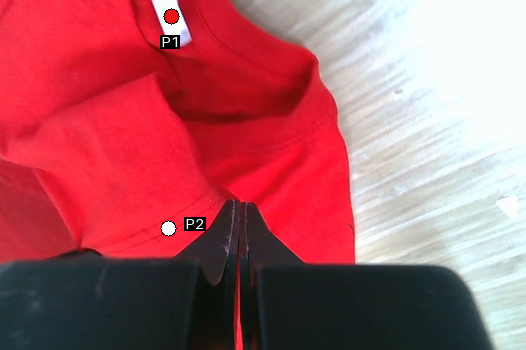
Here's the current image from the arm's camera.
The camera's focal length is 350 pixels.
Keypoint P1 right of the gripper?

no

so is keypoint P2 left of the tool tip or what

yes

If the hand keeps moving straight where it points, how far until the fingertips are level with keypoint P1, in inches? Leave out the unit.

3.3

